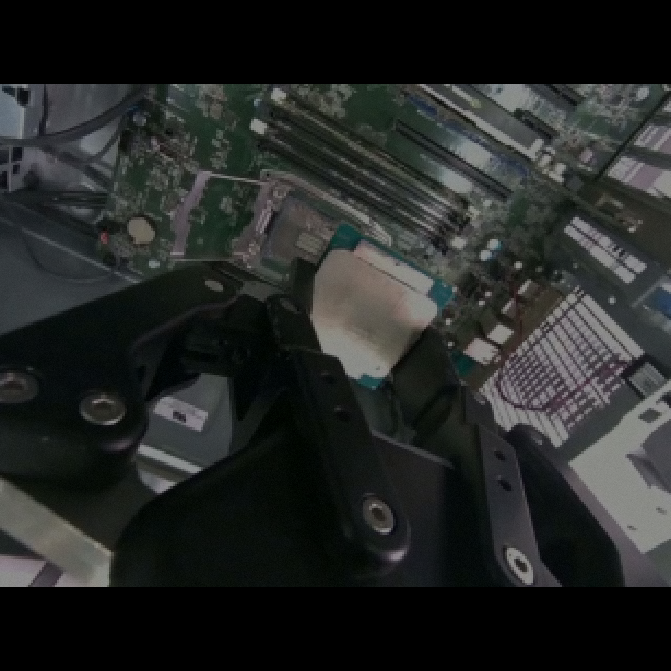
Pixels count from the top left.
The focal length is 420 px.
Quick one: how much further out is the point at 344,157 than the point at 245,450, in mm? About 198 millimeters.
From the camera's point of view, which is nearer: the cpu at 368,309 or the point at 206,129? Pretty sure it's the cpu at 368,309.
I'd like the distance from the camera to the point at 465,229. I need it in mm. The camera is 275 millimeters from the point at 465,229.
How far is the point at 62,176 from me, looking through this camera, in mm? The depth is 306 millimeters.
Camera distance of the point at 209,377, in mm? About 287 millimeters.
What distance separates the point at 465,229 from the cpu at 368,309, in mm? Close to 163 millimeters.
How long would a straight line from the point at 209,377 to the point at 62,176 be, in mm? Around 190 millimeters, point to point.
